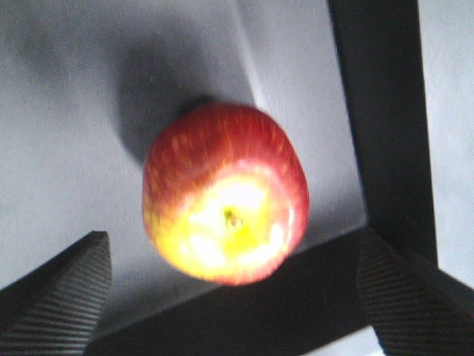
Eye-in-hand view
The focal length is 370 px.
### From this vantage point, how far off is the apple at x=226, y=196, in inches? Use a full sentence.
From the look of it, the apple at x=226, y=196 is 5.1 in from the camera.

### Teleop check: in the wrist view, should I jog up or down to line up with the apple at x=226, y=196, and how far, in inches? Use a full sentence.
Looking through the wrist camera, the vertical separation between the gripper's forward line and the apple at x=226, y=196 is 0.6 in up.

